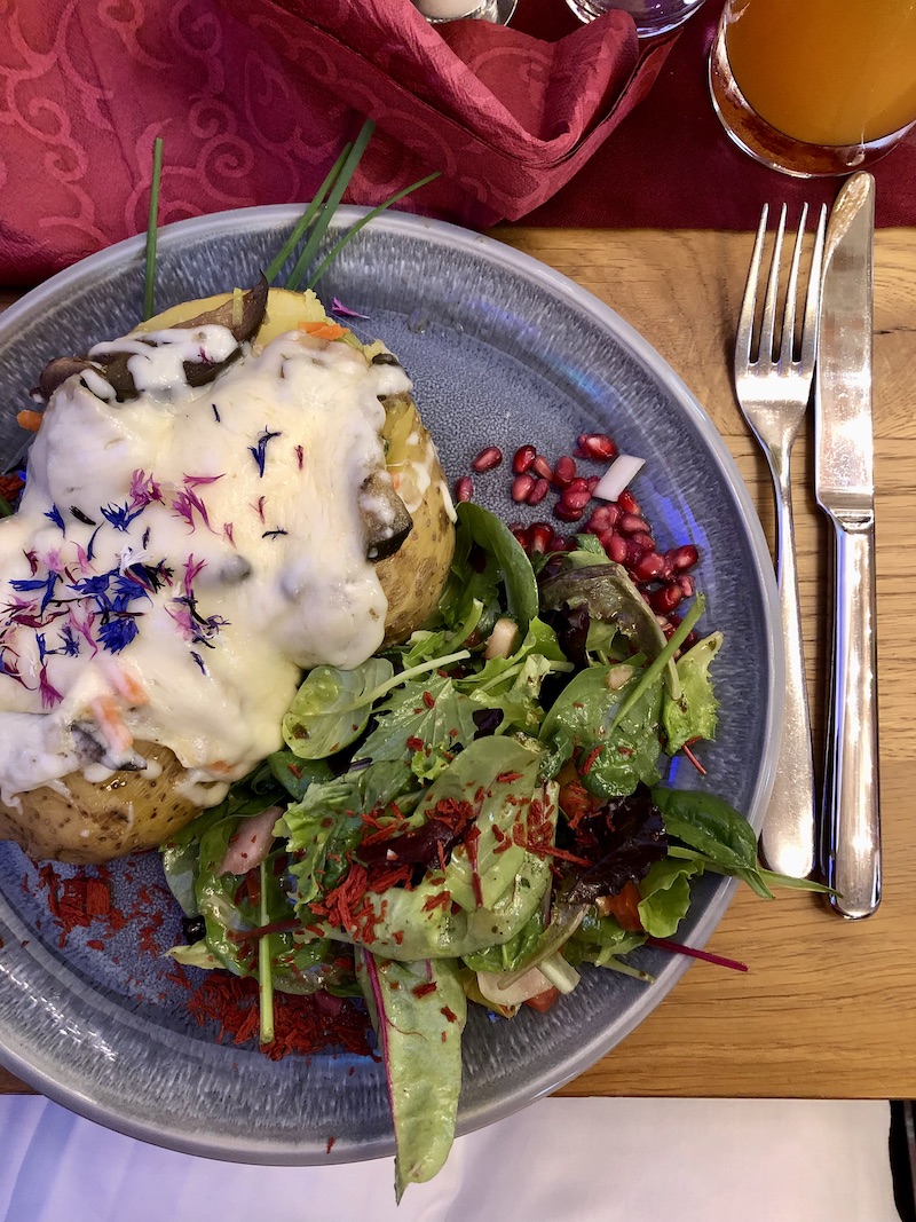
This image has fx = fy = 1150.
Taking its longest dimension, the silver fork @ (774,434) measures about 0.205 m.
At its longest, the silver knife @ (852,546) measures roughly 0.224 m.
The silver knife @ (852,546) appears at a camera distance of 0.351 m.
